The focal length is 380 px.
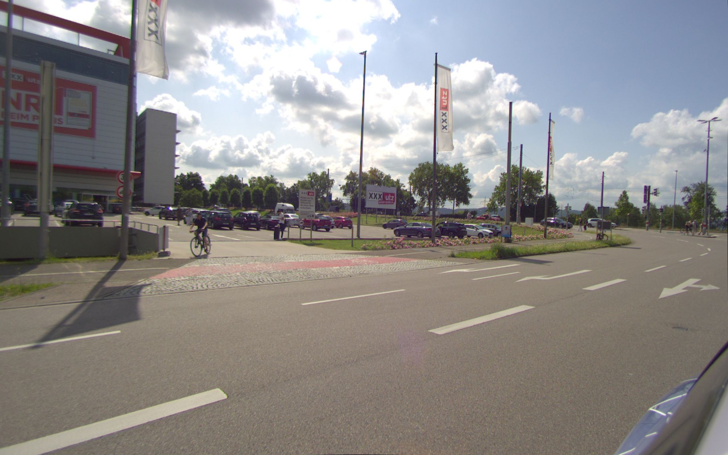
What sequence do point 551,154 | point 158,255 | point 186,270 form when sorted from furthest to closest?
1. point 551,154
2. point 158,255
3. point 186,270

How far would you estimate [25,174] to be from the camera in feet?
180

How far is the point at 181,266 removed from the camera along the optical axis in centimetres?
1155

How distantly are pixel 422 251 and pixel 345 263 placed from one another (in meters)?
5.80

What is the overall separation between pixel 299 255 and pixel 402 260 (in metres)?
4.29

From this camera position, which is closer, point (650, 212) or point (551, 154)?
point (551, 154)

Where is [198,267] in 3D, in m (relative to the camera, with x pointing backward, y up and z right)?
(-11.55, -1.30, -4.93)

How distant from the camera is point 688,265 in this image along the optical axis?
14.6m

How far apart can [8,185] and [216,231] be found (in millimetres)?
14043

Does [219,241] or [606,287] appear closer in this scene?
[606,287]

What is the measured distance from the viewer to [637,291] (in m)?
8.69

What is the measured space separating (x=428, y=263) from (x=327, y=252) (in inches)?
190

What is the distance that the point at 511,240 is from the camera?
88.7 feet

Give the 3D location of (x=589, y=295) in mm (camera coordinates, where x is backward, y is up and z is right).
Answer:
(-8224, -1515, 5036)

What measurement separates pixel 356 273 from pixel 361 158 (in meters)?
16.9

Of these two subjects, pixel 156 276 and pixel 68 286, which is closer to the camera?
pixel 68 286

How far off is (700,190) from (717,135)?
3800cm

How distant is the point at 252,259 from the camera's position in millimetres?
13894

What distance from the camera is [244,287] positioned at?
352 inches

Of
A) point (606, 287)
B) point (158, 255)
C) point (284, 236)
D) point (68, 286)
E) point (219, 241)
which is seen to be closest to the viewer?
point (68, 286)

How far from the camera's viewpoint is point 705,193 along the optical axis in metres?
76.3

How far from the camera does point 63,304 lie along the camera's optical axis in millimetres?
6974

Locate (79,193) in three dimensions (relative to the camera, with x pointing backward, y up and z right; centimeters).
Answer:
(-5922, 448, -4398)
